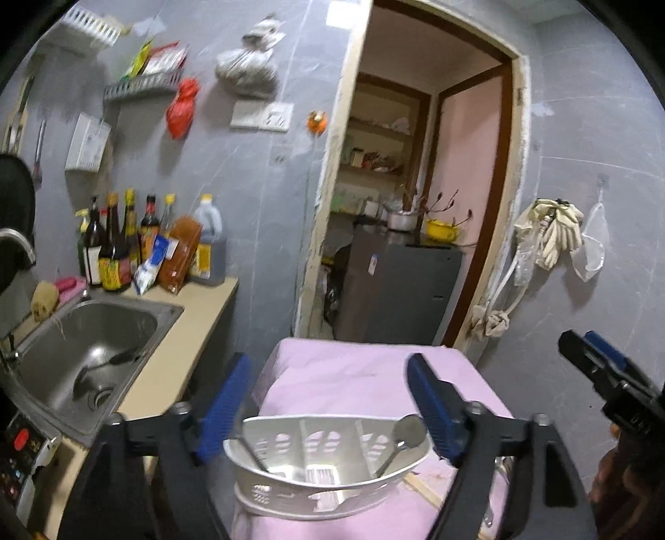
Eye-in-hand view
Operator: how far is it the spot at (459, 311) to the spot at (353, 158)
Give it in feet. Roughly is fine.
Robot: about 5 ft
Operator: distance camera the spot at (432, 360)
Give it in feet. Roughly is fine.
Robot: about 2 ft
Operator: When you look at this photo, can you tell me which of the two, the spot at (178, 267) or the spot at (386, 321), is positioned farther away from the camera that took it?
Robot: the spot at (386, 321)
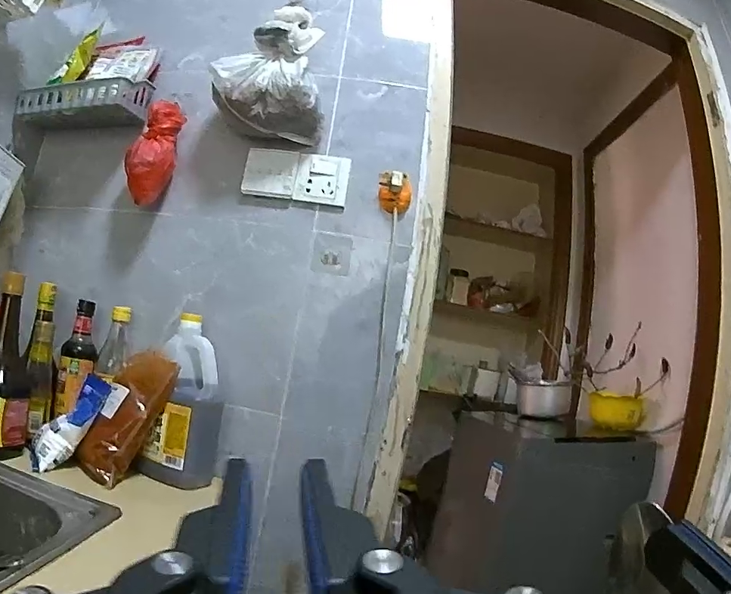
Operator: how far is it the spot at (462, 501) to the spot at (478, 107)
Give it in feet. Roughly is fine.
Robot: about 6 ft
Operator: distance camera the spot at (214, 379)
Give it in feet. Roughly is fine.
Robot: about 2 ft
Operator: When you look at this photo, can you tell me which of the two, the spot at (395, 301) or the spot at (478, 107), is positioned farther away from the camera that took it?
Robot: the spot at (478, 107)
